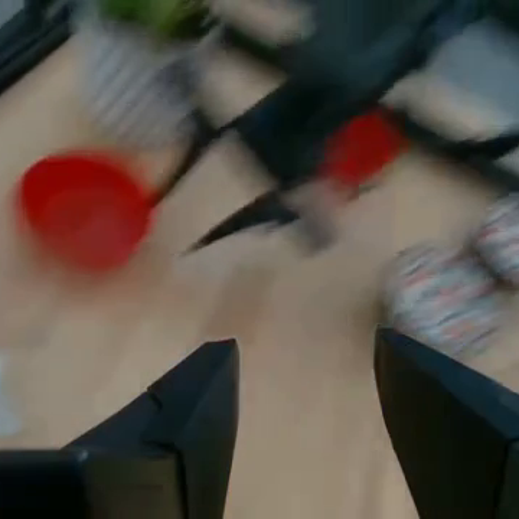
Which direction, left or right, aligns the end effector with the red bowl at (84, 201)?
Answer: left
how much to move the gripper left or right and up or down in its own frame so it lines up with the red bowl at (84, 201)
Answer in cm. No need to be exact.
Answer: left 18 and down 4
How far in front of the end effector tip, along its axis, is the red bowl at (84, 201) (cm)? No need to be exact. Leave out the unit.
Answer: 35
